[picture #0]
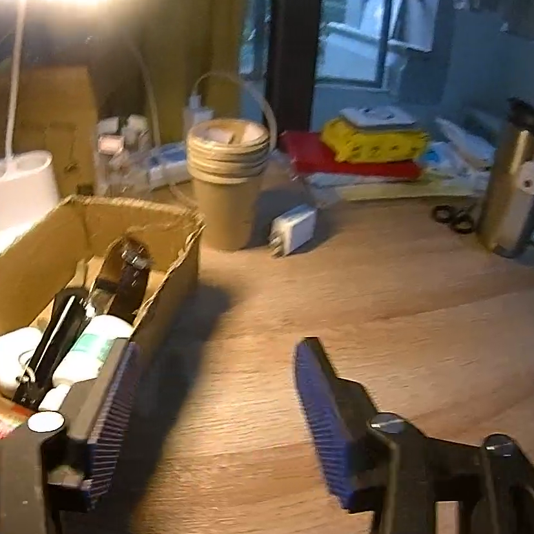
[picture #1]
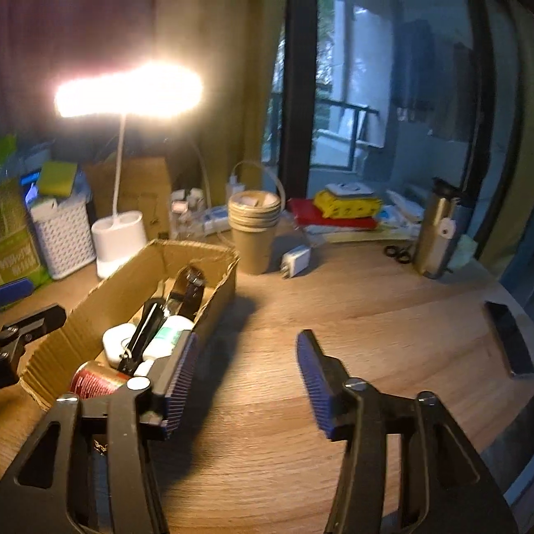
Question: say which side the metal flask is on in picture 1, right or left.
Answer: right

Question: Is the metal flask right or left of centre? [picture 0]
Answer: right

